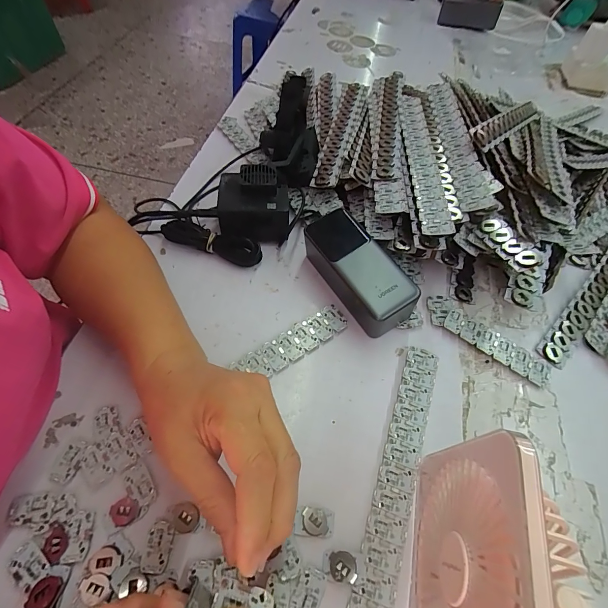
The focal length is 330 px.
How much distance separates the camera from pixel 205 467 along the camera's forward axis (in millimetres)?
188

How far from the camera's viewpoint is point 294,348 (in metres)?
0.322

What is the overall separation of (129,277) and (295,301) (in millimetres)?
158

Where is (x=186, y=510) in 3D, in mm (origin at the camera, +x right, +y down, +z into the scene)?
(-87, 154, 249)

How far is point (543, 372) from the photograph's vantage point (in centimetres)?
32.6

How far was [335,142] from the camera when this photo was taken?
43.7 centimetres

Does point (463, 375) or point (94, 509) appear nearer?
point (94, 509)

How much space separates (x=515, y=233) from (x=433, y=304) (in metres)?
0.102

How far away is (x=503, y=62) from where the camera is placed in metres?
0.717

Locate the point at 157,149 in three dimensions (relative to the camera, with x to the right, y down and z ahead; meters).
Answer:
(-0.736, -0.777, 1.687)

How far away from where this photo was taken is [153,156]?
1.659m

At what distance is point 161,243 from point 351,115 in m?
0.315

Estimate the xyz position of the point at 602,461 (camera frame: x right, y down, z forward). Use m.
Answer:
(0.260, 0.138, 0.292)

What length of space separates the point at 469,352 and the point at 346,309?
0.129 m

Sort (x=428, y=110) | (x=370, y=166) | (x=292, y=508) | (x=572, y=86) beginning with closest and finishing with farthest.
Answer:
(x=292, y=508), (x=370, y=166), (x=428, y=110), (x=572, y=86)

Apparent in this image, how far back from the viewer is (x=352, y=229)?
34.5cm

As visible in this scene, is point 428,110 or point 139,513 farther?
point 428,110

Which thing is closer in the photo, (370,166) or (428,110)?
(370,166)

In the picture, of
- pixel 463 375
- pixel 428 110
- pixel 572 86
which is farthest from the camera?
pixel 572 86

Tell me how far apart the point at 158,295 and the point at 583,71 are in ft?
2.813

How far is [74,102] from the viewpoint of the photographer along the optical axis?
6.302ft

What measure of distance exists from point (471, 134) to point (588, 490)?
358 mm

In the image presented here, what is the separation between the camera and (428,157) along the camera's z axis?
372 millimetres
